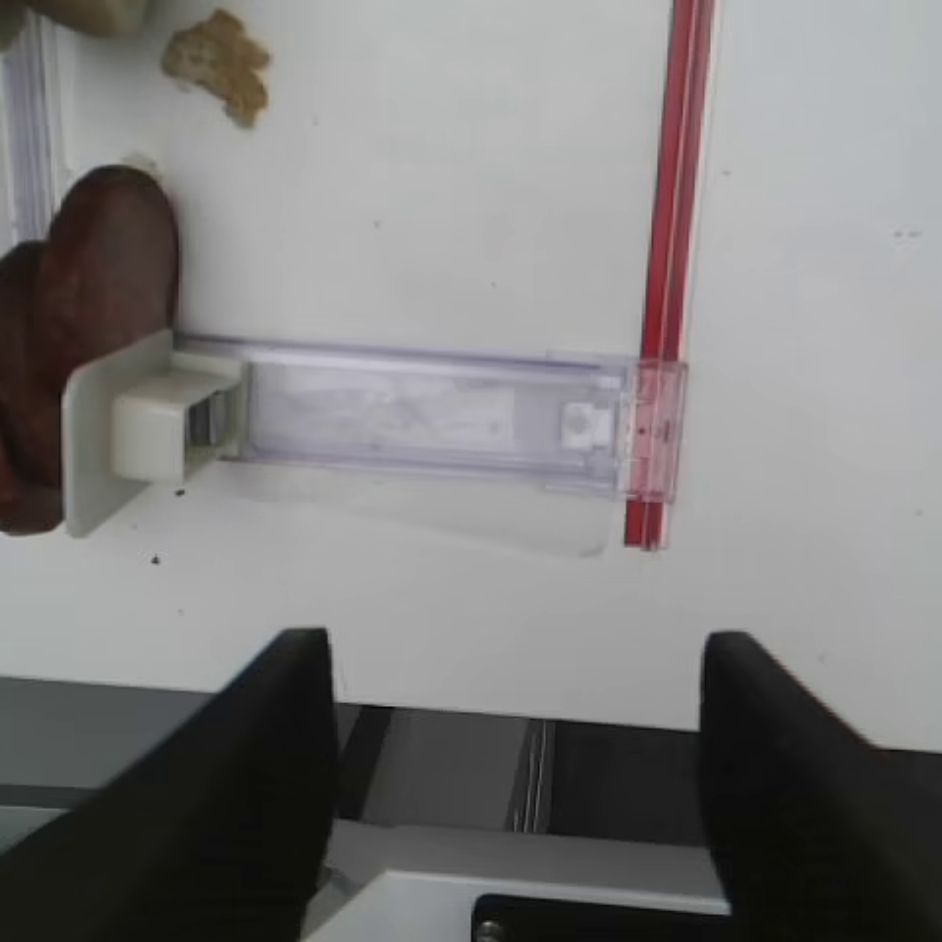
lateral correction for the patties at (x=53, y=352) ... left
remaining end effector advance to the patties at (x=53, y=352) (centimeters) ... 10
